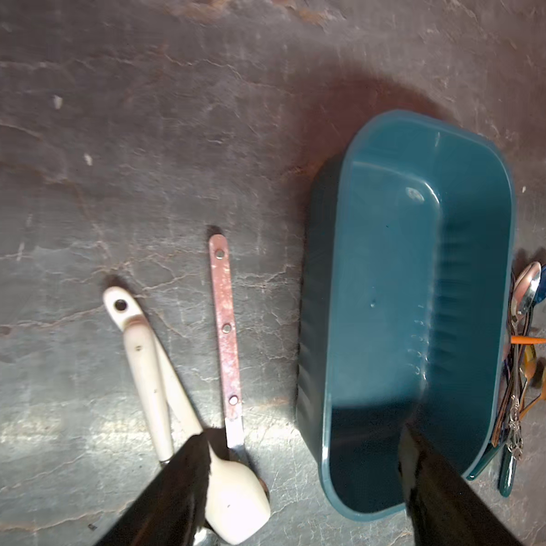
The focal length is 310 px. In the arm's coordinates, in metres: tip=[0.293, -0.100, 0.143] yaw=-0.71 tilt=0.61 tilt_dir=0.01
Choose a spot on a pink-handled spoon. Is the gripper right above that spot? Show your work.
Pink-handled spoon: at (223, 333)
Going straight down, the gripper lands at: (221, 342)
Error right in the image ≈ 0.002 m
Error up in the image ≈ 0.006 m
Image right, in the arm's axes = (cos(yaw), sin(yaw)) = (cos(-0.71), sin(-0.71)) = (0.758, -0.652)
Image up, in the arm's axes = (-sin(yaw), cos(yaw)) = (0.652, 0.758)
Move = error right · image right + error up · image up = 0.002 · (0.758, -0.652) + 0.006 · (0.652, 0.758) = (0.005, 0.003) m
New position = tip + move = (0.293, -0.100) + (0.005, 0.003) = (0.298, -0.097) m
Distance to move = √(0.005² + 0.003²) = 0.006 m
Lined up (within 0.02 m)? 0.006 < 0.02, so yes
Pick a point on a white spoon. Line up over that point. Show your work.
White spoon: at (237, 496)
Going straight down, the gripper lands at: (221, 342)
Error right in the image ≈ 0.004 m
Error up in the image ≈ -0.091 m
Image right, in the arm's axes = (cos(yaw), sin(yaw)) = (cos(-0.71), sin(-0.71)) = (0.758, -0.652)
Image up, in the arm's axes = (-sin(yaw), cos(yaw)) = (0.652, 0.758)
Move = error right · image right + error up · image up = 0.004 · (0.758, -0.652) + (-0.091) · (0.652, 0.758) = (-0.056, -0.072) m
New position = tip + move = (0.293, -0.100) + (-0.056, -0.072) = (0.237, -0.172) m
Distance to move = √((-0.056)² + (-0.072)²) = 0.091 m
Lined up already (within 0.02 m)? 0.091 ≥ 0.02, so no
